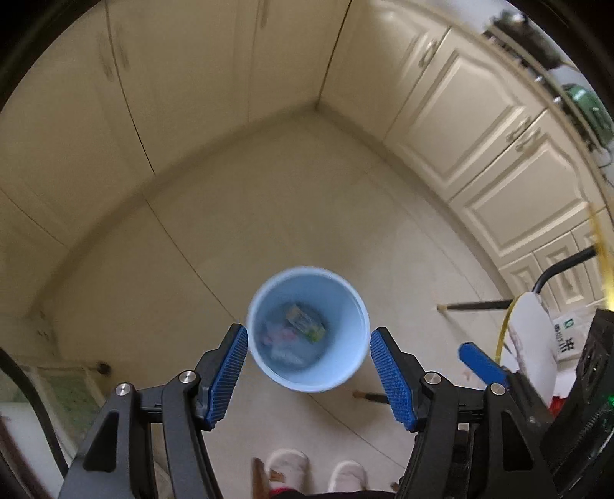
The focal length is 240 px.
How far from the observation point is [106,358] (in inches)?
13.80
